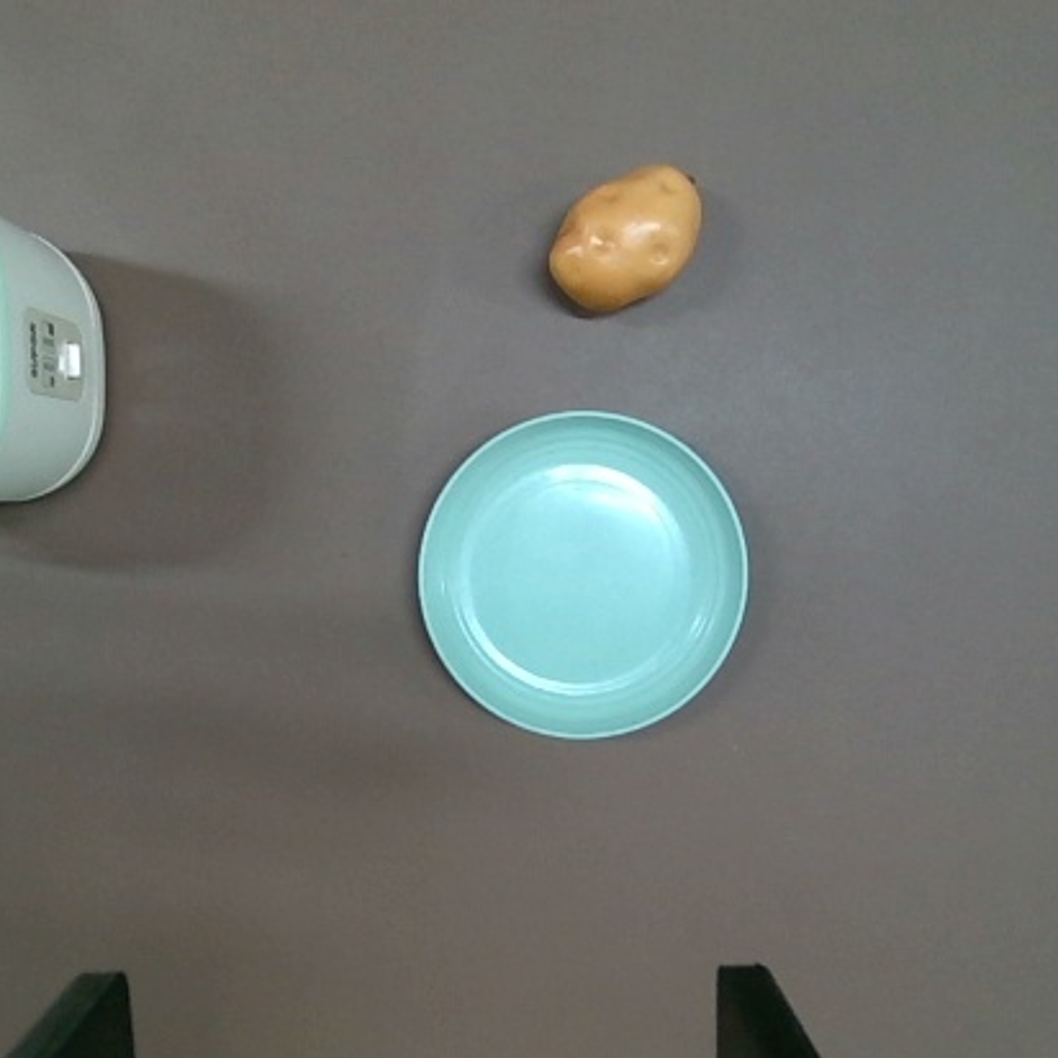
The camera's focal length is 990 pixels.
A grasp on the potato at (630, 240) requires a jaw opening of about 9.1 centimeters.
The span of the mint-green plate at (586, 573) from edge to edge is 20.1 centimeters.
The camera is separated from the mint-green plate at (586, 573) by 61.2 centimeters.
